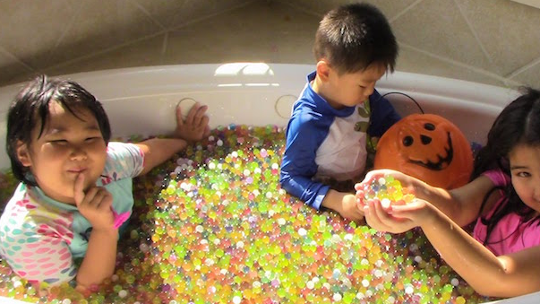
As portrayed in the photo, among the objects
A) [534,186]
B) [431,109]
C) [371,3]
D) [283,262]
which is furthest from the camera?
[371,3]

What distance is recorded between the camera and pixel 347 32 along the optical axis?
1295mm

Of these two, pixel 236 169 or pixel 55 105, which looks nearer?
pixel 55 105

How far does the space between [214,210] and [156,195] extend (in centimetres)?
15

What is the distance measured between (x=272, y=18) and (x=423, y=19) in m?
0.52

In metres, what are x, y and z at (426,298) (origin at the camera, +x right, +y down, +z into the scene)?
(0.30, 0.27, 1.19)

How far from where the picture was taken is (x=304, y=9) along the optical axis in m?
2.18

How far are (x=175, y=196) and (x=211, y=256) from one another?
8.4 inches

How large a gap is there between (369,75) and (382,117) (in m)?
0.22

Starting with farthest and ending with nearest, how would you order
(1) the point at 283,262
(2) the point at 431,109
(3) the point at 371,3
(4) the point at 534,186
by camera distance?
1. (3) the point at 371,3
2. (2) the point at 431,109
3. (1) the point at 283,262
4. (4) the point at 534,186

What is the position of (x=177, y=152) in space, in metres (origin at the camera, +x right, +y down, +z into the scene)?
(-0.23, 0.00, 1.58)

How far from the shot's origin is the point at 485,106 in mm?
1479

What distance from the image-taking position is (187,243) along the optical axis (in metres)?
1.34

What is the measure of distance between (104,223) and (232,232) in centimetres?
30

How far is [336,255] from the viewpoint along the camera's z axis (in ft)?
4.20

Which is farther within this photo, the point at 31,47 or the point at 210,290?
the point at 31,47

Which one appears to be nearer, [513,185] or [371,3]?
[513,185]

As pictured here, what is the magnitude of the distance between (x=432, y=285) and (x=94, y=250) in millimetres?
641

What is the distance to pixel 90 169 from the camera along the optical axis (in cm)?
117

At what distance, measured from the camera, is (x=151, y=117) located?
159cm

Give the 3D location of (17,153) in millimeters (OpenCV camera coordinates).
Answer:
(-457, 3, 1171)

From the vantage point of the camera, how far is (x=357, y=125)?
4.70 ft

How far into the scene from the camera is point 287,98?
160 cm
